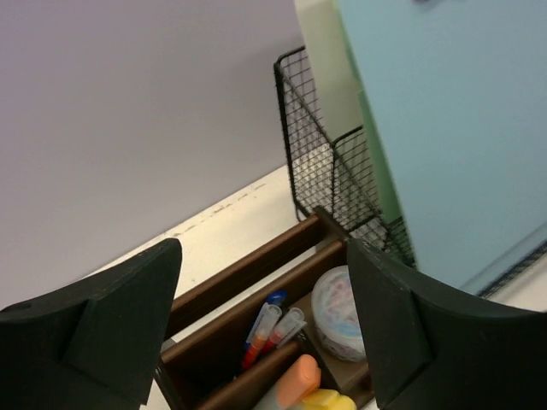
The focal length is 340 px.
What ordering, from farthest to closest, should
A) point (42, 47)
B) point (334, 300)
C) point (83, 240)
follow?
point (83, 240) → point (42, 47) → point (334, 300)

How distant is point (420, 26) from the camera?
23.6 cm

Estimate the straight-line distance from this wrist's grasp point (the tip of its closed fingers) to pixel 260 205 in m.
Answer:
0.339

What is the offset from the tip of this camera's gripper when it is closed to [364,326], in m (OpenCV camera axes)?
(0.038, 0.026, -0.030)

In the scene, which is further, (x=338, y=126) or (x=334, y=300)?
(x=338, y=126)

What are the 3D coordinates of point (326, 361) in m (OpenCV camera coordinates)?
(0.041, 0.122, 0.266)

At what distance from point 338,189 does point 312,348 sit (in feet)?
0.484

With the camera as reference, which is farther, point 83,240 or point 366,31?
point 83,240

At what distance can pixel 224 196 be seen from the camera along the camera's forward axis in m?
0.508

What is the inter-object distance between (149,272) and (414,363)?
0.085m

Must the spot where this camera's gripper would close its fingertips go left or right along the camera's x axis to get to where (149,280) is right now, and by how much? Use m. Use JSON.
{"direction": "left", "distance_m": 0.037}

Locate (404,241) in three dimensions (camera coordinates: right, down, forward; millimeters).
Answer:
(112, 27, 289)

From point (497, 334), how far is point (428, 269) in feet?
0.844

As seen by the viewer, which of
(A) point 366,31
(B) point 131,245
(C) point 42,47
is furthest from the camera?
(B) point 131,245

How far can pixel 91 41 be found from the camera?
0.299m

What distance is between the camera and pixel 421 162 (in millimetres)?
260

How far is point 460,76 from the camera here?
256 mm

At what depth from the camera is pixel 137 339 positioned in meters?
0.103

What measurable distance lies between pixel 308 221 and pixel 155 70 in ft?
0.736

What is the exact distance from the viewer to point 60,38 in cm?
28.6

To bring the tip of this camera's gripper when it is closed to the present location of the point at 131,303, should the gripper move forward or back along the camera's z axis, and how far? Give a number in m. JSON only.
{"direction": "back", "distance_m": 0.051}

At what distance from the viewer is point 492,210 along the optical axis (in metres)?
0.299

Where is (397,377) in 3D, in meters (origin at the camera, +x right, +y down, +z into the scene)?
(0.032, 0.044, 0.087)

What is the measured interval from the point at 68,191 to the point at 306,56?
0.970ft

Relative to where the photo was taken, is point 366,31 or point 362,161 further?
point 362,161

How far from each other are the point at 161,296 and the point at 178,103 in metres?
0.307

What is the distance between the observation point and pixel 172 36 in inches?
13.13
